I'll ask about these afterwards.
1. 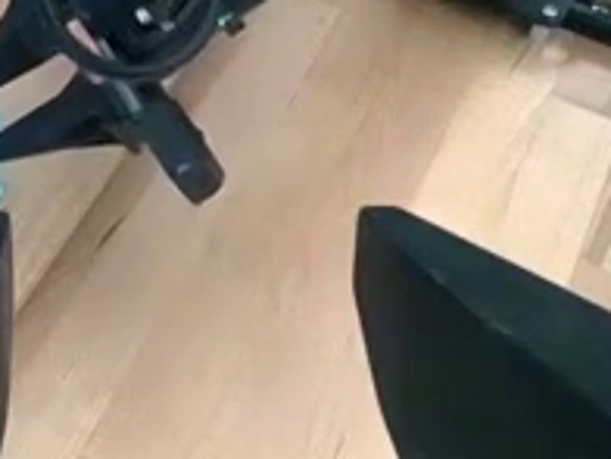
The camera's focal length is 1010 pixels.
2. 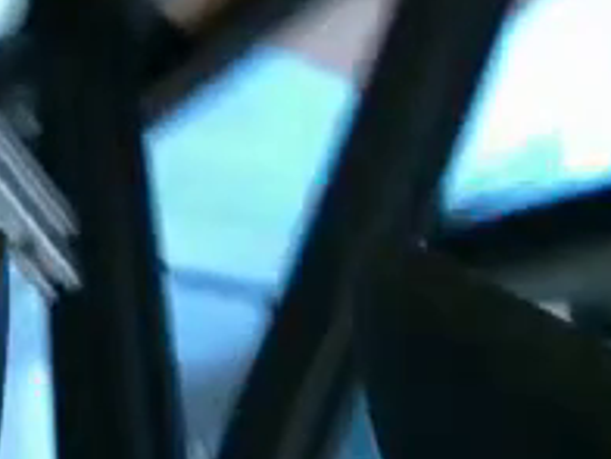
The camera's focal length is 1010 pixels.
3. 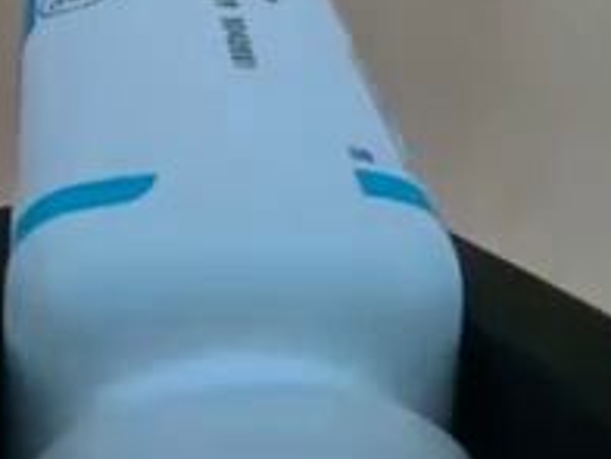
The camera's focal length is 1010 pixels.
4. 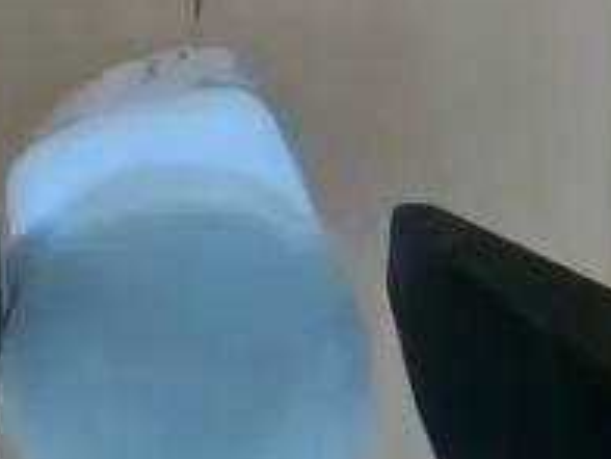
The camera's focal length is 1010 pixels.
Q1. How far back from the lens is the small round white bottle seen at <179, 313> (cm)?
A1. 10.3 cm.

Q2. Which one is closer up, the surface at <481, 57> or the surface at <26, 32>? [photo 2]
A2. The surface at <481, 57>.

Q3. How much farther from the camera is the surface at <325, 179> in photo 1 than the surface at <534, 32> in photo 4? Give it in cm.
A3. 44.2 cm.

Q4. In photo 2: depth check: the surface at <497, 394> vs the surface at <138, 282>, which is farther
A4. The surface at <138, 282>.

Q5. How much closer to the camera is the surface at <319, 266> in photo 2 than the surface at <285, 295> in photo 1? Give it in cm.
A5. 35.4 cm.

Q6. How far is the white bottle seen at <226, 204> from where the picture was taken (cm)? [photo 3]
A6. 7.5 cm.

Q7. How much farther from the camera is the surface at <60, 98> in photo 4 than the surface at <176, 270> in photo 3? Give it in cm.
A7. 10.3 cm.

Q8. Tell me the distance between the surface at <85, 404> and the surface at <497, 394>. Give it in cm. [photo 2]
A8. 21.4 cm.

